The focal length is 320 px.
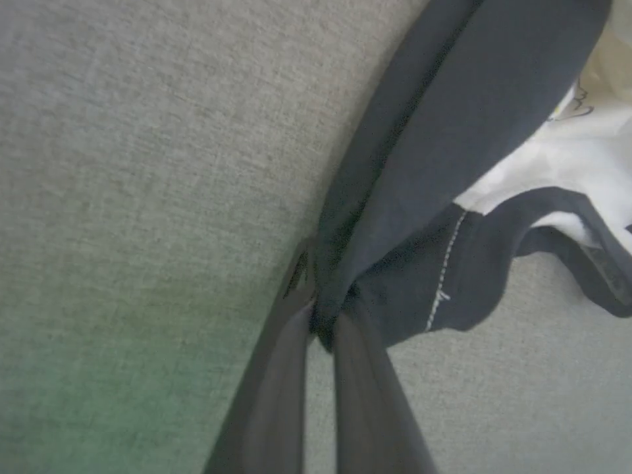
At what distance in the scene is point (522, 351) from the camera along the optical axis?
176 mm

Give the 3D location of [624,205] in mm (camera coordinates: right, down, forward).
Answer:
(174, -18, 181)

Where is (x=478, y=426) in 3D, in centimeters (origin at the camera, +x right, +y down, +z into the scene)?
(8.4, 9.8, 17.0)

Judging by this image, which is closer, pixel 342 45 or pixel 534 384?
pixel 342 45

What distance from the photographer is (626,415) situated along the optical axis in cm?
22.9

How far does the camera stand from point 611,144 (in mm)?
166

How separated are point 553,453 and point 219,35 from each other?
0.283 metres

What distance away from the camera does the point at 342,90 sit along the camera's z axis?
0.119 meters

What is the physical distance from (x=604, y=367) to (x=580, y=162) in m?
0.140

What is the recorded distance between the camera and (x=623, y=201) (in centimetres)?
17.9

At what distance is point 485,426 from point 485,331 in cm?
5.4

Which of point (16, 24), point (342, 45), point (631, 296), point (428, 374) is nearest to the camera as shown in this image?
point (16, 24)

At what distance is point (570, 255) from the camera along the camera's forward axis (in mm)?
180

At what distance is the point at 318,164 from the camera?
0.117m

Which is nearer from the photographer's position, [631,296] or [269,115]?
[269,115]

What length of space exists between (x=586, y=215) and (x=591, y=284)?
5.0 cm

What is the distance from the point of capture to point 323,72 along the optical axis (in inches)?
4.53

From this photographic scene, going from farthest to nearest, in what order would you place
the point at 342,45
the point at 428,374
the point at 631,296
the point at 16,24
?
1. the point at 631,296
2. the point at 428,374
3. the point at 342,45
4. the point at 16,24

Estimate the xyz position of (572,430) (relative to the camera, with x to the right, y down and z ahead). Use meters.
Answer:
(0.161, 0.122, 0.203)

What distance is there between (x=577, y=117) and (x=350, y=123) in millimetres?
116

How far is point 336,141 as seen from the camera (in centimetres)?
11.9

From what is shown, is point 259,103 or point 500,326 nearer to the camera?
point 259,103

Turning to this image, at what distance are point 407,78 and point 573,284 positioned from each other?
16.2 centimetres
